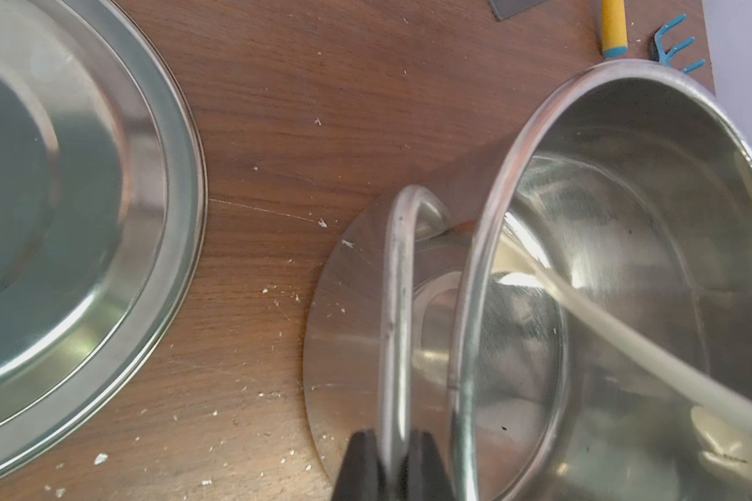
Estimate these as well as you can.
In the gripper's frame of reference, is the flat round steel lid near (9, 199) up or down from the jaws' axis, and how much? (Unit: mm) Roughly is fine. Reply in plain English. -> Move 5 mm up.
Robot, how far forward along the approach axis is the flat round steel lid near (9, 199) from your fingertips? (Unit: mm) Roughly is fine. Reply in plain English. -> Looks like 107 mm.
State the lateral offset of the flat round steel lid near (9, 199) with respect to the gripper tips. (Unit: mm) Roughly is fine. Reply in plain English. -> That's 182 mm left.
